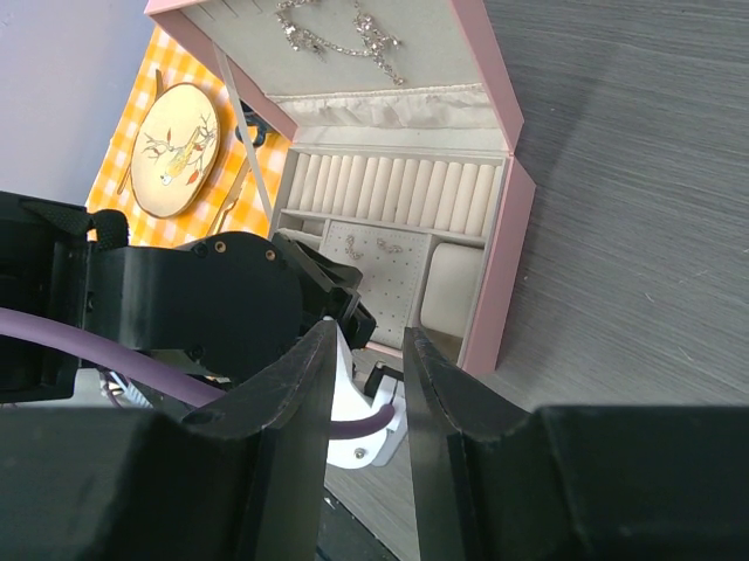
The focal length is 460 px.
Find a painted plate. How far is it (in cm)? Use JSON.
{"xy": [176, 149], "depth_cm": 67.3}
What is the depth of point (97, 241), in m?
0.19
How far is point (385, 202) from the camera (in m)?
0.41
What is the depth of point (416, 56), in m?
0.30
